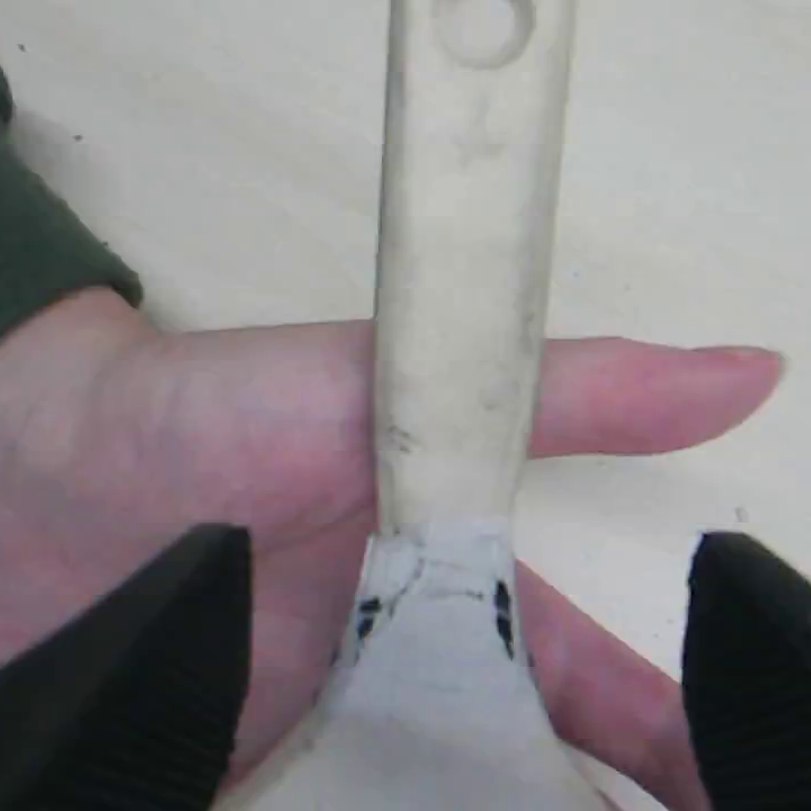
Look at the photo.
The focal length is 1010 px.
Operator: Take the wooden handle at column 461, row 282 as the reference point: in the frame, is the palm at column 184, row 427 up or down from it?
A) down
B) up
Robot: A
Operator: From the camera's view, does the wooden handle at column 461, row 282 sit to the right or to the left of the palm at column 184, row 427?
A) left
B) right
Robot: B
